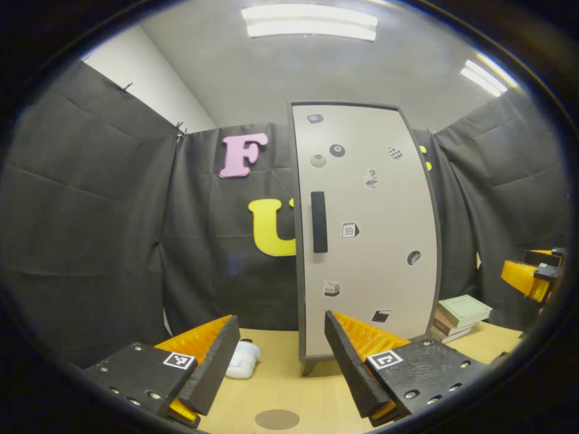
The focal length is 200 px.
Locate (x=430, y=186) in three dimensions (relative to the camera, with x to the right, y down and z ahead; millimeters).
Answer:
(424, -105, 461)

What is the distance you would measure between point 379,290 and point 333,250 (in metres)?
0.172

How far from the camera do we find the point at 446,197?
0.911m

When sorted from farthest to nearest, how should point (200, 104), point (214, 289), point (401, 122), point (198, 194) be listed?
point (200, 104) > point (198, 194) > point (214, 289) > point (401, 122)

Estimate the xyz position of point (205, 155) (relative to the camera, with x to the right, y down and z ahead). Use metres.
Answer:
(-0.548, -0.465, 1.123)

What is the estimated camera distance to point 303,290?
0.431 m

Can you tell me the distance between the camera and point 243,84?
74.07 inches

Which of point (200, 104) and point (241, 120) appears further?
point (241, 120)

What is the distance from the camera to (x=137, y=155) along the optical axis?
797 millimetres

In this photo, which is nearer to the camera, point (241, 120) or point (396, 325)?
point (396, 325)

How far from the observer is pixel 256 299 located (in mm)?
910

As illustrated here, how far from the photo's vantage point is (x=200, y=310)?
35.05 inches

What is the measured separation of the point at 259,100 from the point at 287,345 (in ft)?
9.689

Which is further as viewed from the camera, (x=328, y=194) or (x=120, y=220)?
(x=120, y=220)

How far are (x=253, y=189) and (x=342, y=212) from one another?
70.8 centimetres

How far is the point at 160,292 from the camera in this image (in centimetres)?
81.9

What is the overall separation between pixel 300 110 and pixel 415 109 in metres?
2.651

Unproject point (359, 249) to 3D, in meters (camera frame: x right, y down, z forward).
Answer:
(0.169, 0.090, 0.440)

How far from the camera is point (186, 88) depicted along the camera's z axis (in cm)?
170.9

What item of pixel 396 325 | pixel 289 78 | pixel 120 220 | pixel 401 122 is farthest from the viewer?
pixel 289 78

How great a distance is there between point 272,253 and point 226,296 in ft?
1.246

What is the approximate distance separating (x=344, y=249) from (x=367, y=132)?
408mm

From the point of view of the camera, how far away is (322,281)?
0.431 metres
